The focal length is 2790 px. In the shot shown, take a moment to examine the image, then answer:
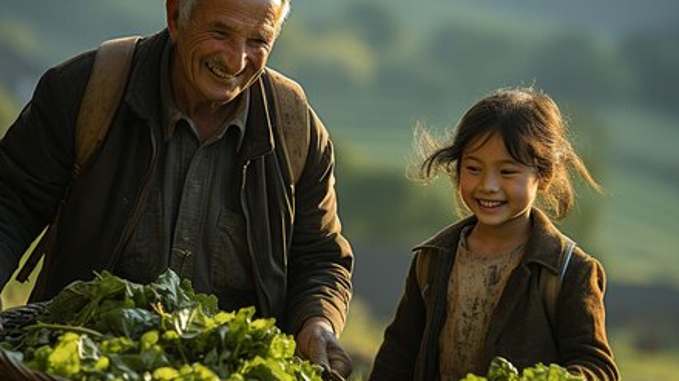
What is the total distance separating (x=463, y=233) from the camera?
27.2 feet

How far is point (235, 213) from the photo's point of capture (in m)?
8.74

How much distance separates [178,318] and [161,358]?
320 millimetres

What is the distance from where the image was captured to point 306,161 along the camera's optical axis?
9.06 metres

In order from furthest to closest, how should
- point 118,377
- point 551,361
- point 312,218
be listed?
point 312,218, point 551,361, point 118,377

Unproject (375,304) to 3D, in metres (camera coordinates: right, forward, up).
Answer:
(0.90, 69.06, -2.83)

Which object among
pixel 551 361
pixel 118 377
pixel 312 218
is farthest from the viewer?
pixel 312 218

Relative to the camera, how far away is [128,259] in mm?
8552

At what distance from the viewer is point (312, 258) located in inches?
358

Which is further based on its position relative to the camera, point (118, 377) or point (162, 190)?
point (162, 190)

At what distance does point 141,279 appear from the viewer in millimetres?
8576

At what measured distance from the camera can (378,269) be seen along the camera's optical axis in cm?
7664

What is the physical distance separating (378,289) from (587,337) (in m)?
65.0

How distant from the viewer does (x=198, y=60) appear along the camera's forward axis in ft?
27.1

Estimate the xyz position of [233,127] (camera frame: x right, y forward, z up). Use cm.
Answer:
(-33, 874, 20)

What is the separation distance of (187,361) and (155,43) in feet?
8.19

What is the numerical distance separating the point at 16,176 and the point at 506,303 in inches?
68.7

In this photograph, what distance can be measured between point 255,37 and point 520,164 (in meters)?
0.91

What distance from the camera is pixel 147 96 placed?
8.68 metres

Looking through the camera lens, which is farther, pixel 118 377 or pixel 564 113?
pixel 564 113

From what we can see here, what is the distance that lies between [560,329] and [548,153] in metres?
0.54

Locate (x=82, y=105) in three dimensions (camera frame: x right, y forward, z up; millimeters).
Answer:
(-801, 8694, 265)
